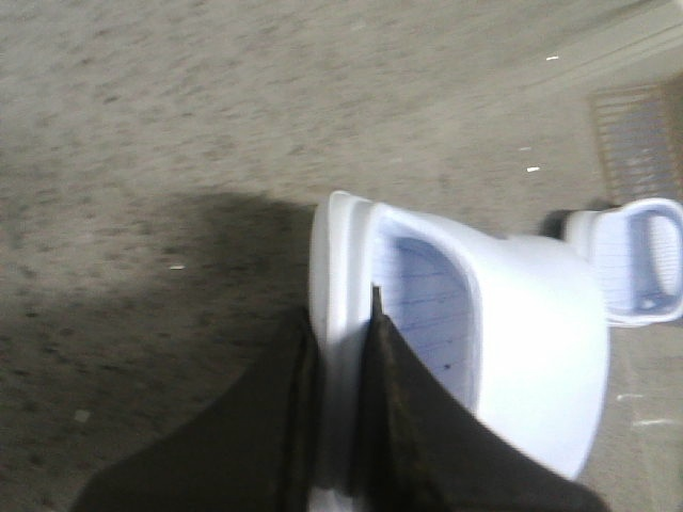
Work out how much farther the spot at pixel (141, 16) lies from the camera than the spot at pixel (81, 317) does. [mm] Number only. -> 31
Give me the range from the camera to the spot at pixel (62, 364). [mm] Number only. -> 140
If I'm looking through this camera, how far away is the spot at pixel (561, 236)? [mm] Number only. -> 388
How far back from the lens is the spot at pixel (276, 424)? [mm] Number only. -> 72
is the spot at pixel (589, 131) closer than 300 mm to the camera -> Nope.
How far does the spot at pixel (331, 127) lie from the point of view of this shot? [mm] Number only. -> 233
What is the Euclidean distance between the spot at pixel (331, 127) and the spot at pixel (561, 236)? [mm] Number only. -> 233
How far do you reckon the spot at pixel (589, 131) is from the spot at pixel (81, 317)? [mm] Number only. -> 449
